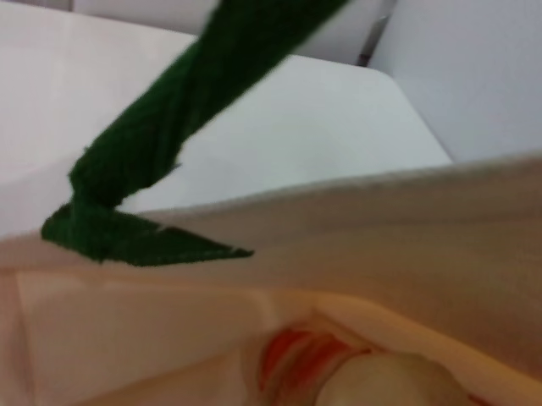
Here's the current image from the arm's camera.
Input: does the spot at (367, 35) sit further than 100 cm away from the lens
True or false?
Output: False.
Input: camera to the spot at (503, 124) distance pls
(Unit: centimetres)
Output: 50.4
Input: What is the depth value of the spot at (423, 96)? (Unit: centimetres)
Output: 60.8
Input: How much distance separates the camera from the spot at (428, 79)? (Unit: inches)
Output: 23.6
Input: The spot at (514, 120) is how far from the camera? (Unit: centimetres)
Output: 49.1
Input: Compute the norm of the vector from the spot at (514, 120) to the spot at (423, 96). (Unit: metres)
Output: 0.136
